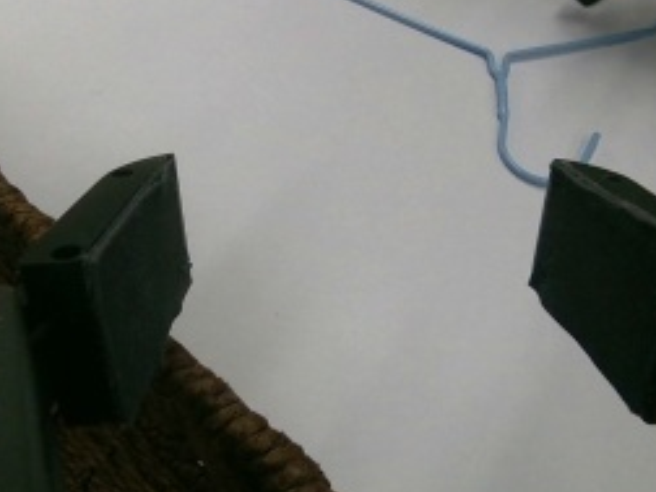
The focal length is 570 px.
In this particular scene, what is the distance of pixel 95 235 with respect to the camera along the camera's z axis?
8.0 cm

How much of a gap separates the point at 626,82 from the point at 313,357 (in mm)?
275

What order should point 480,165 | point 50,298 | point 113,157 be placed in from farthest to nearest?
point 480,165 > point 113,157 > point 50,298

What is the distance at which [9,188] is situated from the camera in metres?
0.125

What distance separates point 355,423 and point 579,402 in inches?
3.90

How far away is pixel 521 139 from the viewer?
32.0 centimetres

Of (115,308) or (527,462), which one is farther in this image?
(527,462)

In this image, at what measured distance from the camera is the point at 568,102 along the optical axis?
1.117ft

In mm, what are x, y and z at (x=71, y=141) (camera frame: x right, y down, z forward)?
(-127, -52, 280)

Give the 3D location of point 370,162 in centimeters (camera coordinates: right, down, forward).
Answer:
(2.3, -4.4, 29.8)

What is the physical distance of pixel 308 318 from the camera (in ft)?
0.810

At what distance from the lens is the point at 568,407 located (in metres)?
0.241

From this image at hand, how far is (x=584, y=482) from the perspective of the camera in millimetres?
225

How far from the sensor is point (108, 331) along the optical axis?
0.079 meters

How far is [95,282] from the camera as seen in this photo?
2.98 inches

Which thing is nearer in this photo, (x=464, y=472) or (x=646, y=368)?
(x=646, y=368)

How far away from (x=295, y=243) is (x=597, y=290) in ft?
0.600

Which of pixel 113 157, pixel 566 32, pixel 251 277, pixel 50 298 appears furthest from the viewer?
pixel 566 32

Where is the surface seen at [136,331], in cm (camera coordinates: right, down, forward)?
(-3.0, 1.3, 8.9)

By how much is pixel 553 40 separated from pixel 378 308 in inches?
9.27

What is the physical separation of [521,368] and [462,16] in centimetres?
23.9

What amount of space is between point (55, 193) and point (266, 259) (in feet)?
0.339
